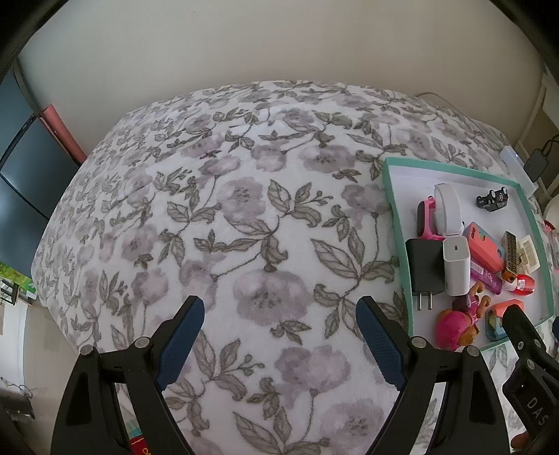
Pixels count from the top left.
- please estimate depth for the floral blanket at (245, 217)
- 10.0in.
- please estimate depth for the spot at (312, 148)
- 11.4in.
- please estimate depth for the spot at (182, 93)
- 20.6in.
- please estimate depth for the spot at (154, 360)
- 2.4in.
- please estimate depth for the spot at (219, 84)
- 19.1in.
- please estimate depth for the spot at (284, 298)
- 8.0in.
